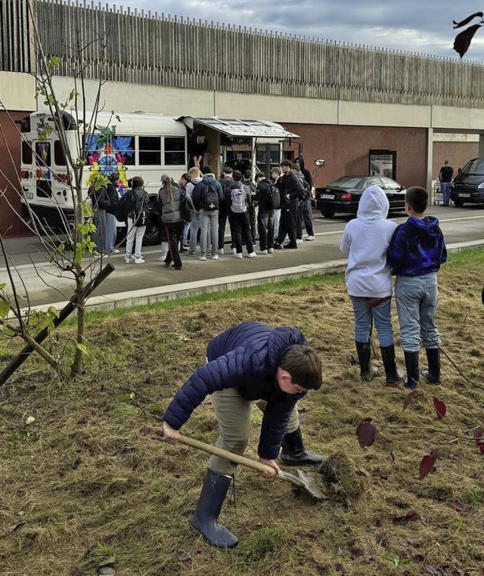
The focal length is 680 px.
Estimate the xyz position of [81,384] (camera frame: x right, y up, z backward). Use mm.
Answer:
(-1417, -850, -5996)

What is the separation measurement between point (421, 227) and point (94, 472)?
327 cm

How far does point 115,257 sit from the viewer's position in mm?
13367

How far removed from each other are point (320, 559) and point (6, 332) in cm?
327

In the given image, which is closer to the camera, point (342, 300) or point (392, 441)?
point (392, 441)

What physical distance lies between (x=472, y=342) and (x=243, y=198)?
6497 mm

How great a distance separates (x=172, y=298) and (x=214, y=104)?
47.9ft

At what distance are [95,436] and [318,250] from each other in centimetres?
994

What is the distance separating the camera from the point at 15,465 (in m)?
4.60

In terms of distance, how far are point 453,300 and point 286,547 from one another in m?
6.34

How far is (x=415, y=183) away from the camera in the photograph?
99.9 ft

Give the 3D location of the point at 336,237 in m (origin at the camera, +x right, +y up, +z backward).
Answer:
(2.32, 1.24, -16.77)

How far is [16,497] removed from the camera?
4199 mm

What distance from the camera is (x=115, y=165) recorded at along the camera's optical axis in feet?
44.3

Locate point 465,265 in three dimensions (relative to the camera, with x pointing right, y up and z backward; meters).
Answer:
(4.01, 0.40, -12.20)

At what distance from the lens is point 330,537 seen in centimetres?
374

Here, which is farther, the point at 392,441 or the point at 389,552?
the point at 392,441

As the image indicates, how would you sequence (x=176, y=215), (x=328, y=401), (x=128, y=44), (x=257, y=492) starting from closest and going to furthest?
(x=257, y=492) < (x=328, y=401) < (x=176, y=215) < (x=128, y=44)

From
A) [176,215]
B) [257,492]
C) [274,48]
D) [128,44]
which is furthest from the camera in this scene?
[274,48]

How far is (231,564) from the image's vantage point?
3531 mm

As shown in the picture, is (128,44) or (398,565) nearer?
(398,565)

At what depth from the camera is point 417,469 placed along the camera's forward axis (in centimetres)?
449

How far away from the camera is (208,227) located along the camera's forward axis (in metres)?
13.1
